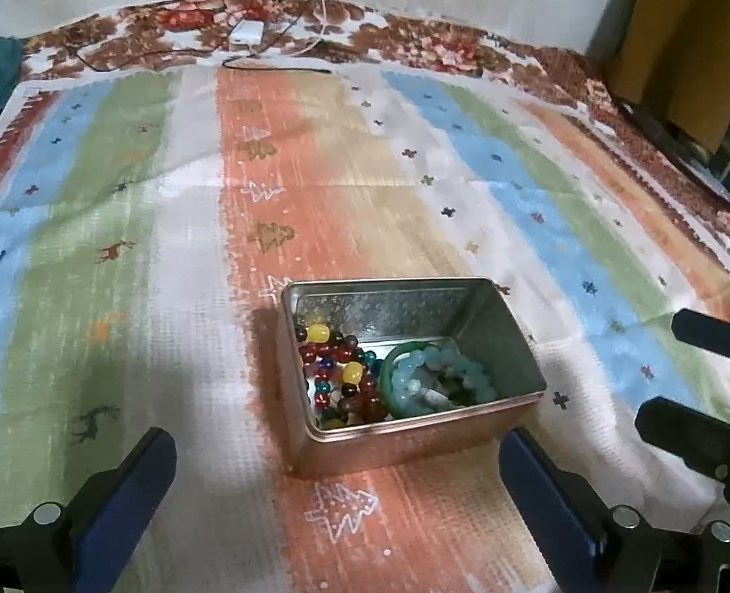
(1) What is the direct line distance between the point at <545, 547> and the point at <241, 447>?
(1) 9.0 centimeters
(2) 18.3 centimeters
Solution: (2) 18.3 centimeters
(2) Say the depth of the point at <374, 293>.
(1) 52.1 centimeters
(2) 24.6 centimeters
(3) 110.2 centimeters
Solution: (2) 24.6 centimeters
(3) Who's closer to the camera, the point at <508, 211> or the point at <136, 9>?
(1) the point at <508, 211>
(2) the point at <136, 9>
Solution: (1) the point at <508, 211>
(4) What's the distance from my viewpoint to the point at <545, 547>?
(1) 4.3 centimeters
(2) 12.7 centimeters
(3) 7.4 centimeters
Solution: (3) 7.4 centimeters
(5) Which one is deeper in the image, the point at <241, 447> or the point at <215, 74>?
(1) the point at <241, 447>
(2) the point at <215, 74>
Solution: (2) the point at <215, 74>
